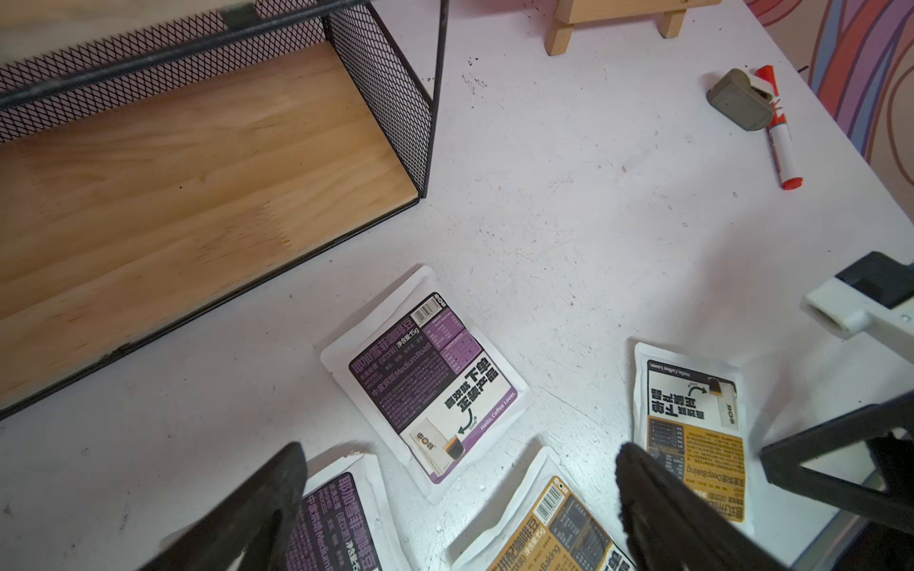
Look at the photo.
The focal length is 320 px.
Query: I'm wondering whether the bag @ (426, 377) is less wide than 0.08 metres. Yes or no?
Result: No.
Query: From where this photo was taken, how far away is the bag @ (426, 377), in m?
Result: Along the camera's viewing axis, the bag @ (426, 377) is 0.220 metres out.
